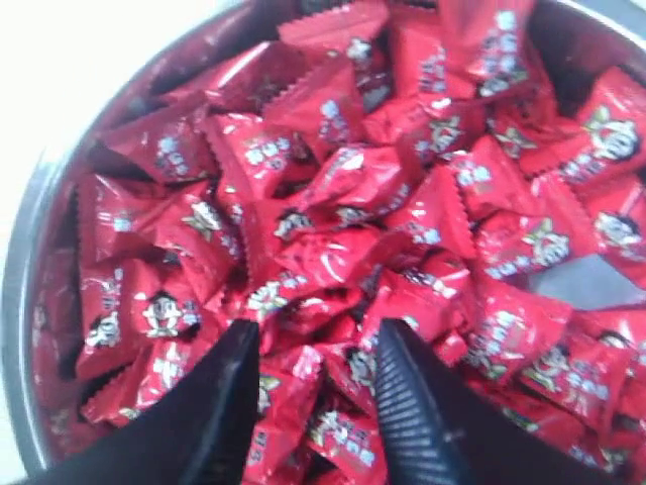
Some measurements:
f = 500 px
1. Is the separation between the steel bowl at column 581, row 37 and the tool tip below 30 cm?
yes
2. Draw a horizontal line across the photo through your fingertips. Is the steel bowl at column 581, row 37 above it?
Yes.
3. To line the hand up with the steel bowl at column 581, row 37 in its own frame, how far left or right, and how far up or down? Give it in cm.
You'd move 7.1 cm to the right and 7.1 cm up.
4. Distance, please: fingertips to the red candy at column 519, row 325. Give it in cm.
That's about 7.2 cm.
